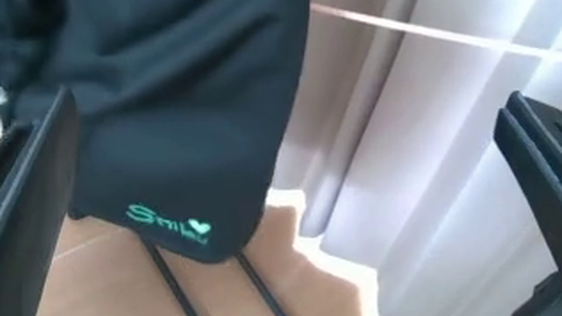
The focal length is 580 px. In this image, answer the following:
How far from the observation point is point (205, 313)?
117.9 centimetres

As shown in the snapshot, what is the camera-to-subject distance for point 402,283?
1114 millimetres

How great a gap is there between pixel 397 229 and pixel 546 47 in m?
0.49

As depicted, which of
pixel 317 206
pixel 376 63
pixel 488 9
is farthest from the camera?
pixel 317 206

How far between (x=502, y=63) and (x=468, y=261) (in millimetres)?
374

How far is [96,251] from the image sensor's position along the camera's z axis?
1.23m

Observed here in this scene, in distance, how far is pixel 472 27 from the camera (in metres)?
0.71

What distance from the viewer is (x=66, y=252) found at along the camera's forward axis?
121.3cm

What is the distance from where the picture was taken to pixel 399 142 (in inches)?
36.85

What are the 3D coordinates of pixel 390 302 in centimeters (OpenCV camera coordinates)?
(21.9, 29.1, 117.6)

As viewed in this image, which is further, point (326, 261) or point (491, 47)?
point (326, 261)

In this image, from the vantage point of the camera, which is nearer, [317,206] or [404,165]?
[404,165]

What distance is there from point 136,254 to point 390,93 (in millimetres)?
671

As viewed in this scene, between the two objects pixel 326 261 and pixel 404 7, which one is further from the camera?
pixel 326 261

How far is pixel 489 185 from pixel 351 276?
0.51 meters

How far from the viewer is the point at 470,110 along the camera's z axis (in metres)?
0.78

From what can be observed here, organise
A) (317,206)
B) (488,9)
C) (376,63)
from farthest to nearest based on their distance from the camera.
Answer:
(317,206), (376,63), (488,9)

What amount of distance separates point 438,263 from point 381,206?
0.14 meters

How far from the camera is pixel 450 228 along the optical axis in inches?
36.87

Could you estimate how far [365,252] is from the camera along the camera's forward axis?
118.2cm

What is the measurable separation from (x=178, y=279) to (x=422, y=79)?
26.92 inches

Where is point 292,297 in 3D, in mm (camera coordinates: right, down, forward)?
(23, 293, 1219)

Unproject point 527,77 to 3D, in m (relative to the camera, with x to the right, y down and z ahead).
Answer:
(0.287, -0.095, 0.678)
